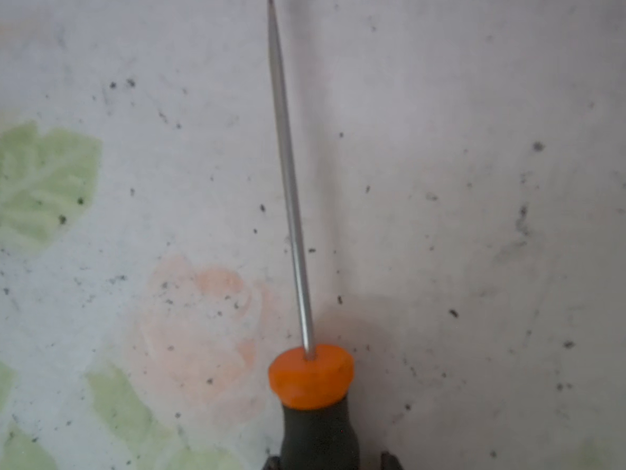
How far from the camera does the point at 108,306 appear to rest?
10.1cm

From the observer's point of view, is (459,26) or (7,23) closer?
(459,26)

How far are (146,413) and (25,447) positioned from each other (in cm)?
4.6

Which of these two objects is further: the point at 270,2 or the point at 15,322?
the point at 15,322

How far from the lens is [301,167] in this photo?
0.285ft

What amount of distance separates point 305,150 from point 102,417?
94 millimetres

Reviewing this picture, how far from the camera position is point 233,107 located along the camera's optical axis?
8.9 centimetres

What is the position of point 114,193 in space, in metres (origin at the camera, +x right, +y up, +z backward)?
(-0.051, 0.009, -0.097)

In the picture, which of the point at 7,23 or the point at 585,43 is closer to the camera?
the point at 585,43

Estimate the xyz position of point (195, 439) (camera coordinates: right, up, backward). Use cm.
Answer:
(-3.4, -5.5, -10.0)

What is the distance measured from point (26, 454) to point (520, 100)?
0.167 m

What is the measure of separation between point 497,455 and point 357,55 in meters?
0.097

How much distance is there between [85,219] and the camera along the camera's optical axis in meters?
0.099

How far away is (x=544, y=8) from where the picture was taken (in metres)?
0.074

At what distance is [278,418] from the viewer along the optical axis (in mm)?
94

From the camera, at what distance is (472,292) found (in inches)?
3.21

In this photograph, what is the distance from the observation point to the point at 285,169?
8.3 cm

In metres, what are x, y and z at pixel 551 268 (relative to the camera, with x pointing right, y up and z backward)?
(0.055, -0.007, -0.078)

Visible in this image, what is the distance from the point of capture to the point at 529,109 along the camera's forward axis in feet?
0.250

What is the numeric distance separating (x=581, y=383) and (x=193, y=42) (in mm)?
119
